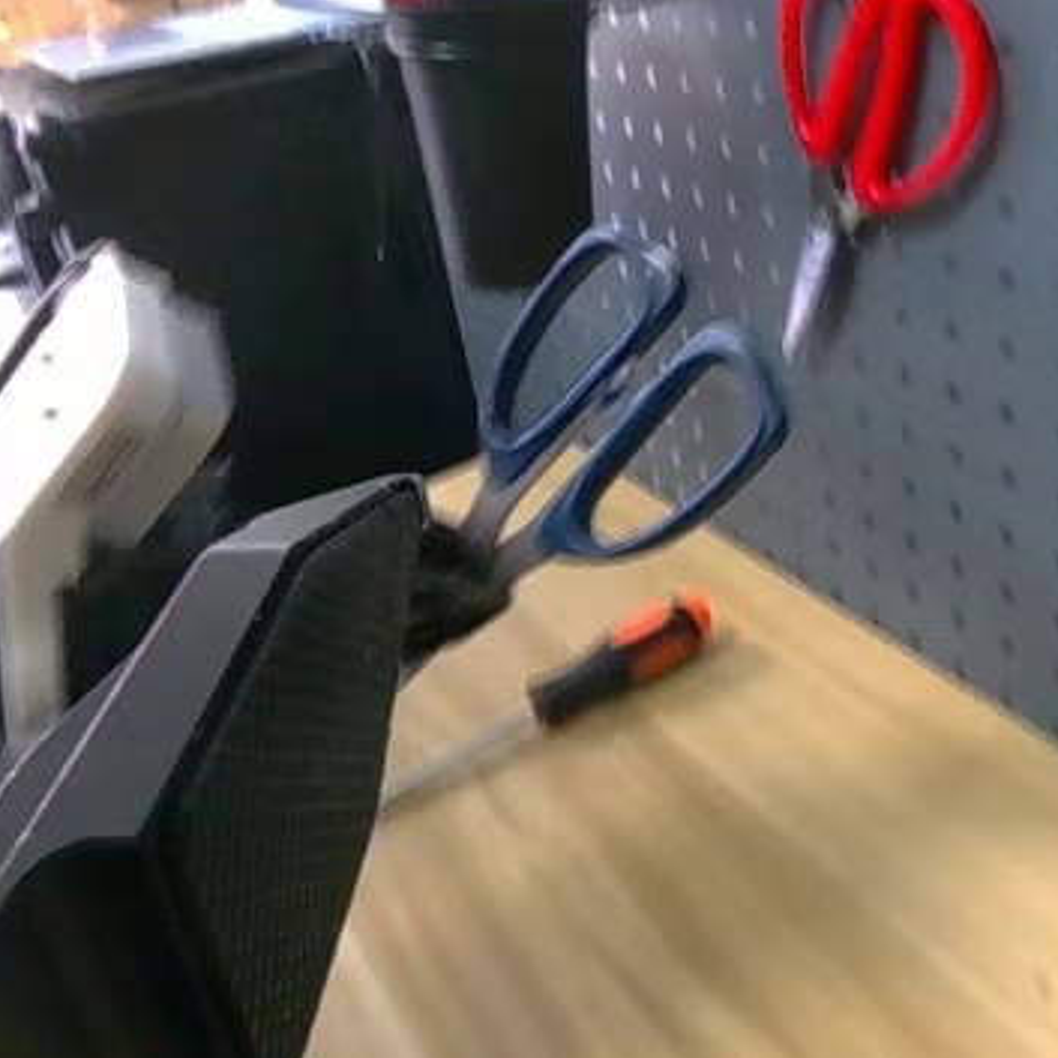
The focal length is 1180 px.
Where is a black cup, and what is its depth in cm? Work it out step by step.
Position in the image: (460, 58)
Edge pixels: (419, 131), (590, 129)
Apparent size = √((590 − 419)² + (131 − 129)²) = 171 px
Physical size ≈ 6.7 cm
Distance = focal length × physical size / apparent size = 1180 × 6.7 / 171 = 46.2 cm
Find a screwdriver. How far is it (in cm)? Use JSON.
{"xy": [660, 636], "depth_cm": 49.2}
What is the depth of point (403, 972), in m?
0.38
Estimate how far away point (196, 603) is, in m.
0.08
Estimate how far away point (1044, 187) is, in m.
0.34
